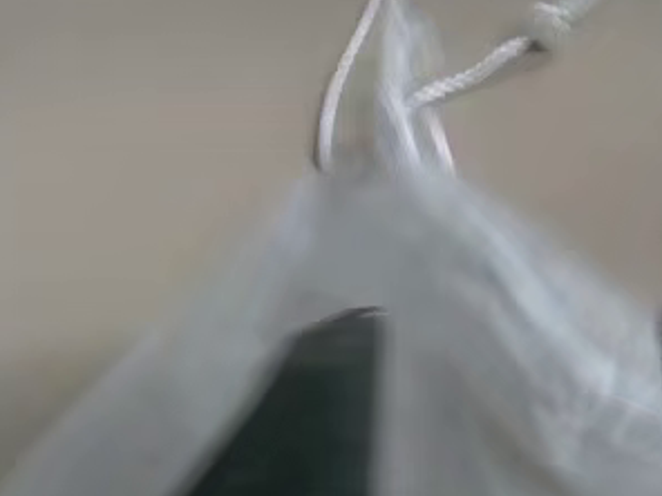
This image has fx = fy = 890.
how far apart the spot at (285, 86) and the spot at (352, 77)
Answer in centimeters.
Somewhere around 1.3 cm.

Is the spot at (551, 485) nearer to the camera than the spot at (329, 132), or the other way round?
the spot at (551, 485)

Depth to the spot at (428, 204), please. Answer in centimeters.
The depth is 15.5 cm.

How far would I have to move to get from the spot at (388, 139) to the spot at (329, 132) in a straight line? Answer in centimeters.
Around 1.1 cm.

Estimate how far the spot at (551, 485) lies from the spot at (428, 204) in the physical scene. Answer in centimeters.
They're about 5.4 cm apart.

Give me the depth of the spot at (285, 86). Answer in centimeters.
I'd say 17.1 cm.

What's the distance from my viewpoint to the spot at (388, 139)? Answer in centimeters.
16.2 cm, roughly.

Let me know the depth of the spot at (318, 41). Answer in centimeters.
Maybe 17.4 cm.

